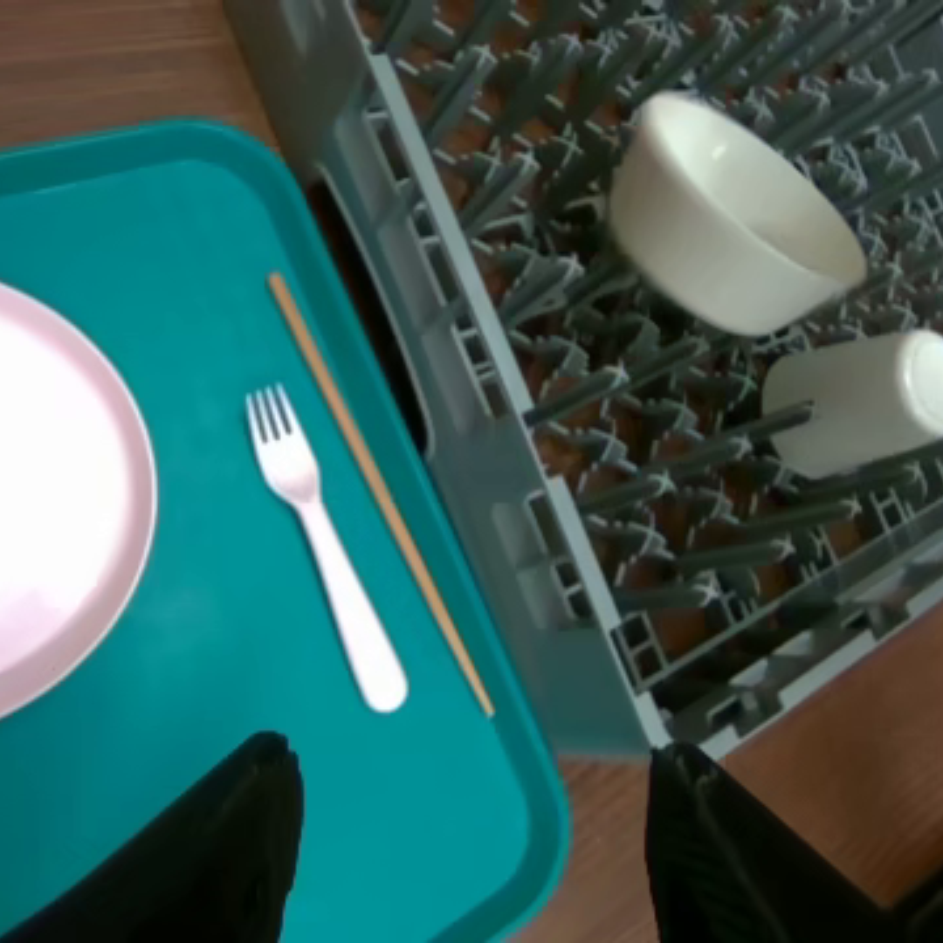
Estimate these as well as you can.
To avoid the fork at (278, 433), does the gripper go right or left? right
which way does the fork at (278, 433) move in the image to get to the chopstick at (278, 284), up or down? up
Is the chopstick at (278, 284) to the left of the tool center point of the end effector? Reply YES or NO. YES
